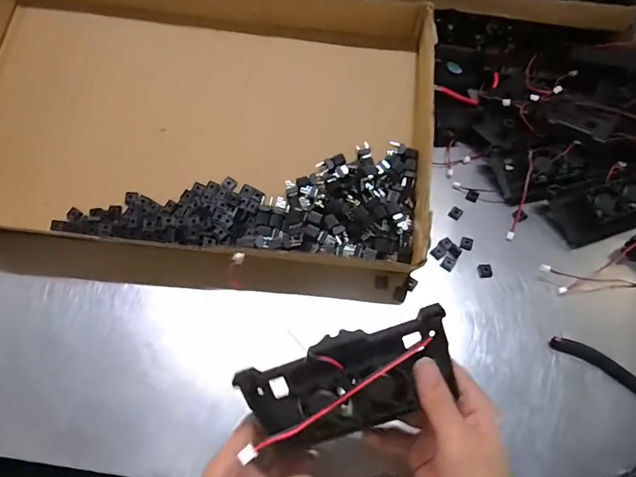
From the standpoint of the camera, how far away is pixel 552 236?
19.38 inches

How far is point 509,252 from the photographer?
477mm

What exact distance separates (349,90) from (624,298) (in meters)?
0.406

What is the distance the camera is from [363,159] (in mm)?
481

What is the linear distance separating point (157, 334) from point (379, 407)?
23.5 centimetres

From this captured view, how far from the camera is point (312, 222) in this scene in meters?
0.447

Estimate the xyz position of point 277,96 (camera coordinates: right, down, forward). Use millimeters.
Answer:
(-57, -199, 609)

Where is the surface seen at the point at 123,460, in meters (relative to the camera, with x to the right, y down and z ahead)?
(-0.164, 0.188, 0.367)

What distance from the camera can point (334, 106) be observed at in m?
0.600

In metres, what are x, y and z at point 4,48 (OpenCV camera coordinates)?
(-0.380, -0.230, 0.527)

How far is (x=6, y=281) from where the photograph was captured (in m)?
0.446

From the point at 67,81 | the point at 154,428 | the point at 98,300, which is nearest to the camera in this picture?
the point at 154,428

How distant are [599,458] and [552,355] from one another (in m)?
0.090

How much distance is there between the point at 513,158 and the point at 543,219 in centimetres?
8.3

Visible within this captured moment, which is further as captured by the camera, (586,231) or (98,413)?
(586,231)

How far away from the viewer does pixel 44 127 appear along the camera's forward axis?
53.8 centimetres

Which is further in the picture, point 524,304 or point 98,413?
point 524,304

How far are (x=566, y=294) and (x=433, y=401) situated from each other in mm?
248

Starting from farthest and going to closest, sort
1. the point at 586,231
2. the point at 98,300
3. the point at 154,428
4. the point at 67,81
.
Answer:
the point at 67,81, the point at 586,231, the point at 98,300, the point at 154,428

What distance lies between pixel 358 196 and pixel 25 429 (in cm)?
37.4

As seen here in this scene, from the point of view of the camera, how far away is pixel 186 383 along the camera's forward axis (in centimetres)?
39.7

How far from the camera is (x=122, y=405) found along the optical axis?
0.392 m

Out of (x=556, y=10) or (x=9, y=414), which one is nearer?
(x=9, y=414)
